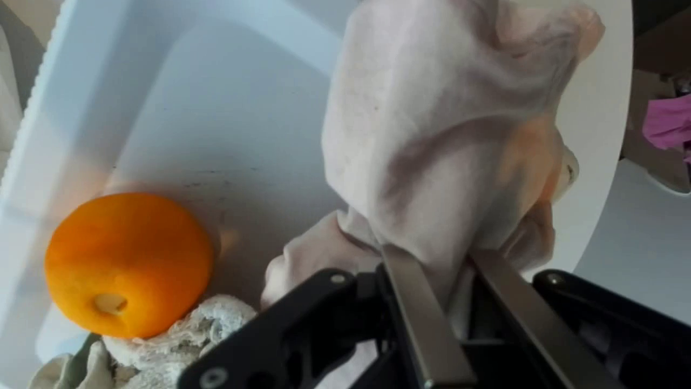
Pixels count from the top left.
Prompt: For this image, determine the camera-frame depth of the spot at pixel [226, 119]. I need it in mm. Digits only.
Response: 201

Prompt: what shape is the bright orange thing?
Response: round, roughly like a ball

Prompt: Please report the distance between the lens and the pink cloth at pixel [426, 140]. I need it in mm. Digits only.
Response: 113

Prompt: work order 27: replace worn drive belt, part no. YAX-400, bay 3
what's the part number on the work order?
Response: the part number is YAX-400.

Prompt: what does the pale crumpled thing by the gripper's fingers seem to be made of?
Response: thin, soft fabric

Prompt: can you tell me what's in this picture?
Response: a black gripper with metal fingers is at a pale crumpled cloth over a white container, with a round orange object and some textured white cloth nearby.

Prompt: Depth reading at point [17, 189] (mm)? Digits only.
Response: 199

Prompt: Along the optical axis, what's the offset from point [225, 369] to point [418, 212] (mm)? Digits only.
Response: 38

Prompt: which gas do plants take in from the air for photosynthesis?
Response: carbon dioxide

